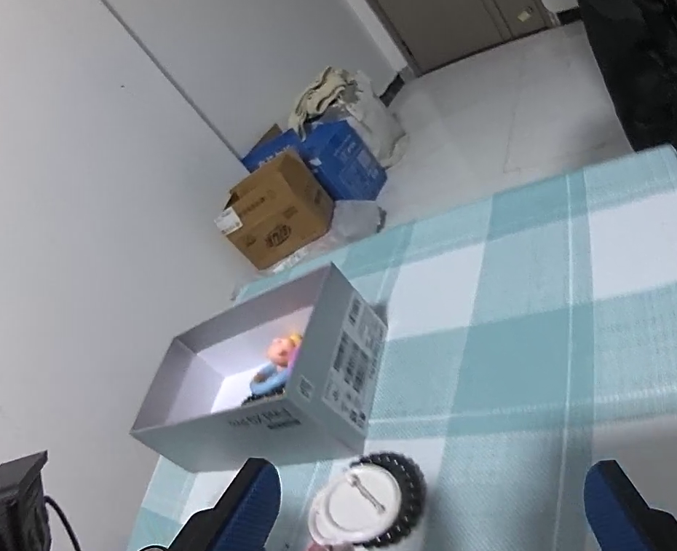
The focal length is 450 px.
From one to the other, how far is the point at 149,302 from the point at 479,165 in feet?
3.254

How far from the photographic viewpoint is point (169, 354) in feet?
1.154

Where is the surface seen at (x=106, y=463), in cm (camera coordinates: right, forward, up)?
(-58.2, 91.1, -41.3)

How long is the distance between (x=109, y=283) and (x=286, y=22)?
1.356m

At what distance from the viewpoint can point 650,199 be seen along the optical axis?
0.217 metres

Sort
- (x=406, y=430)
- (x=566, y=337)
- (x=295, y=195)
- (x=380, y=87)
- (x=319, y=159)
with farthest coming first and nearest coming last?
(x=380, y=87) → (x=319, y=159) → (x=295, y=195) → (x=406, y=430) → (x=566, y=337)

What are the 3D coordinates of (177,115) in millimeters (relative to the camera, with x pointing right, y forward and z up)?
(-514, 1272, 499)

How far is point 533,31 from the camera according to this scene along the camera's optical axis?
196.4 cm

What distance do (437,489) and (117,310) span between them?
1.050 metres

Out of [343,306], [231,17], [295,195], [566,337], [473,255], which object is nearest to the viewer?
[566,337]

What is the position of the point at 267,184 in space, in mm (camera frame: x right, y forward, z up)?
(-190, 1154, 239)

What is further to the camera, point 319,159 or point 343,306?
point 319,159

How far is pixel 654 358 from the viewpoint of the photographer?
0.154m

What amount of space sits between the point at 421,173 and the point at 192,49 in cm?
91.1

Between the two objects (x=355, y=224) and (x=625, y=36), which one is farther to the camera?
(x=355, y=224)

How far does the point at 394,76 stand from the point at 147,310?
1.942 metres

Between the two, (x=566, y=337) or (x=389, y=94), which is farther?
(x=389, y=94)

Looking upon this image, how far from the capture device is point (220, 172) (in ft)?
4.475

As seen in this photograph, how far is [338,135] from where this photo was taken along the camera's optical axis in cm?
139.7

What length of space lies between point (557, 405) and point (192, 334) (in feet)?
0.928

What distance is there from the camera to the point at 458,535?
6.28 inches

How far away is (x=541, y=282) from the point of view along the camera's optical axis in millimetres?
232

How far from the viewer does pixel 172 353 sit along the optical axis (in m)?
0.355
